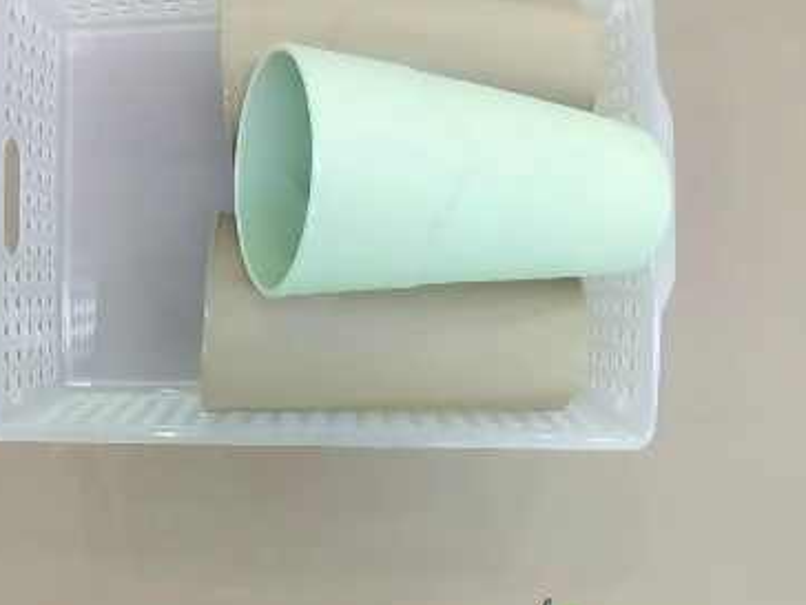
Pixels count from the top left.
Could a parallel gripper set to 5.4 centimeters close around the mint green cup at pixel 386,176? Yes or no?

no

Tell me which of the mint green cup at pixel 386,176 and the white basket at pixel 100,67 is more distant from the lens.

white basket

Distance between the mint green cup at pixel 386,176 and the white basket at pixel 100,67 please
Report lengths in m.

0.202

